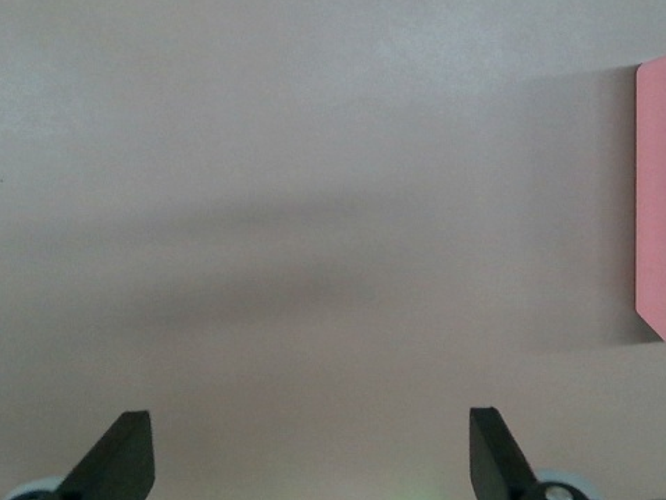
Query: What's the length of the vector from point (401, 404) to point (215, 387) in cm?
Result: 24.1 cm
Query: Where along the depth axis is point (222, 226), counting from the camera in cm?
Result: 65.5 cm
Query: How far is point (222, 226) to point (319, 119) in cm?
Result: 17.4 cm
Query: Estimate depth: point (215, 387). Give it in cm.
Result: 70.8 cm
